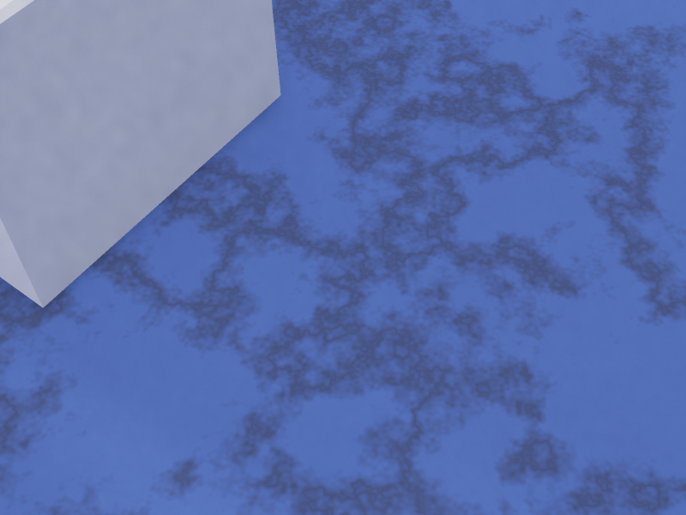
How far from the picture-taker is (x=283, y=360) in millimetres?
303

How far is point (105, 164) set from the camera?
30.5 centimetres

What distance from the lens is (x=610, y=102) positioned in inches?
14.49

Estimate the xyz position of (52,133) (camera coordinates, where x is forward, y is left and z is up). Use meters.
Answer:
(0.278, 0.083, 0.036)

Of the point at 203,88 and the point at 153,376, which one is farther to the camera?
the point at 203,88

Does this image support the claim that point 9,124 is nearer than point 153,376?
Yes

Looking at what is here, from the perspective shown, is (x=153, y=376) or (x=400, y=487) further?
(x=153, y=376)

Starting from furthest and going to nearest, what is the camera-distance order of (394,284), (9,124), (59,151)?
(394,284)
(59,151)
(9,124)

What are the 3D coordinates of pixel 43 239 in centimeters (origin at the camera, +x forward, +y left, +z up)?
(29.8, 9.2, 0.6)

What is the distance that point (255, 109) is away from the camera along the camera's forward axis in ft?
1.186

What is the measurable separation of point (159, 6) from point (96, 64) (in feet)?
0.089

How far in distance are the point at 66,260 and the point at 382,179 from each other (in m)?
0.113

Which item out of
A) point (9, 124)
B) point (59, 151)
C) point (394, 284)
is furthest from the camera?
point (394, 284)

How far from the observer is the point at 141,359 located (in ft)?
0.997

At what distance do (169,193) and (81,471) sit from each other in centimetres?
10.5

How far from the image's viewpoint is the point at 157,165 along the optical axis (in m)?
0.328

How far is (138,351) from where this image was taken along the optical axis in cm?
30.6

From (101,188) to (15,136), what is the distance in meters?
0.046

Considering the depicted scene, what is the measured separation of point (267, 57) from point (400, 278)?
0.317 ft

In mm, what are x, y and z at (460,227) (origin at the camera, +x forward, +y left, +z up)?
(333, -40, 10)

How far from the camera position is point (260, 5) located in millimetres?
332

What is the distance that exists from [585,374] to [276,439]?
96 mm

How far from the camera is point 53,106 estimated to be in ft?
0.897
